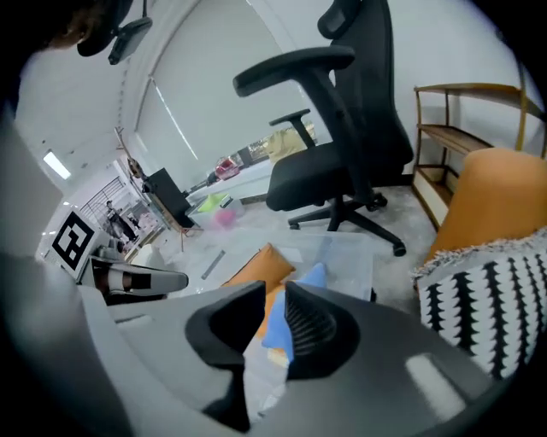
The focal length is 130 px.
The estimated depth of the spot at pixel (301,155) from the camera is 0.62 m.
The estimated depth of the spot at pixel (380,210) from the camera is 0.70 m.
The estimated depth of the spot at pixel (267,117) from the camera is 1.00 m.
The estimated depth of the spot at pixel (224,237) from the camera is 1.25 m.
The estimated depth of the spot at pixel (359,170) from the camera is 0.27 m.
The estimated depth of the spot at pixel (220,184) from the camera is 1.56 m.
